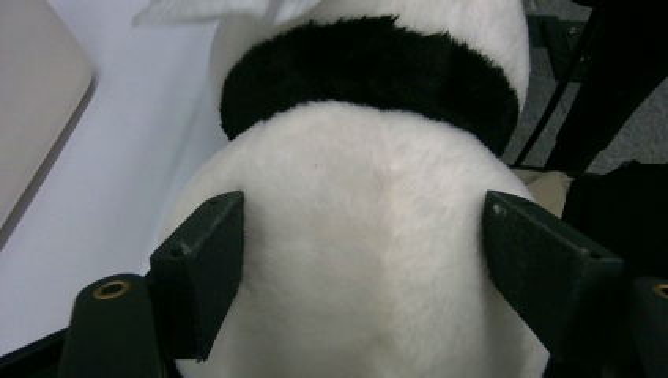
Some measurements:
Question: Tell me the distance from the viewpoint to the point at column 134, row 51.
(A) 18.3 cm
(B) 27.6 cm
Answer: (B)

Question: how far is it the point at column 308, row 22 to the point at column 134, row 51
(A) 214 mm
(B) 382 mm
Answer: (A)

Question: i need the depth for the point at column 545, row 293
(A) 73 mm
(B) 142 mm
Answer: (A)

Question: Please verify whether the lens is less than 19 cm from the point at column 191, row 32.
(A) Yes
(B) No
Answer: (B)

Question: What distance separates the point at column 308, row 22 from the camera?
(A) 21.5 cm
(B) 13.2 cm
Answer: (B)

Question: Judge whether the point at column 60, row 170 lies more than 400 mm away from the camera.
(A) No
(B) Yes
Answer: (A)

